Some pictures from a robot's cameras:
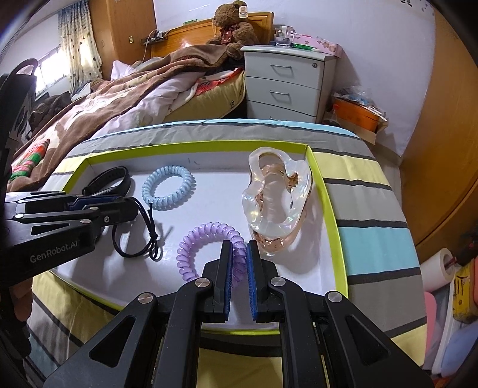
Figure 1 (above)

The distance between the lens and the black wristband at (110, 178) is 7.2 inches.
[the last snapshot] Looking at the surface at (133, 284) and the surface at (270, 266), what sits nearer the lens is the surface at (270, 266).
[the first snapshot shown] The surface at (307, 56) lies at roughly 21.7 inches from the camera.
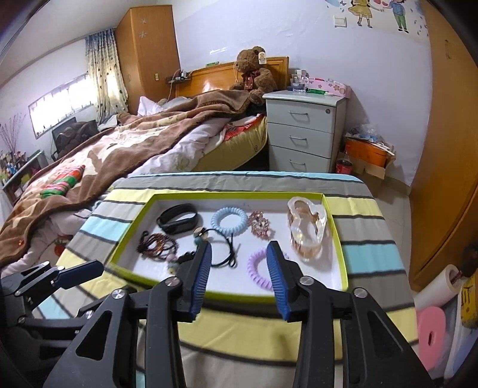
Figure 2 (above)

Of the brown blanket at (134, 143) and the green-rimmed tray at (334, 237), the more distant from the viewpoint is the brown blanket.
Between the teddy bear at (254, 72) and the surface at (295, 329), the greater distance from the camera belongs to the teddy bear at (254, 72).
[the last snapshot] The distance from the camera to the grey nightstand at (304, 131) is 34.0 inches.
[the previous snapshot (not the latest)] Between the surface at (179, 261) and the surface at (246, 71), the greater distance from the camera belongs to the surface at (246, 71).
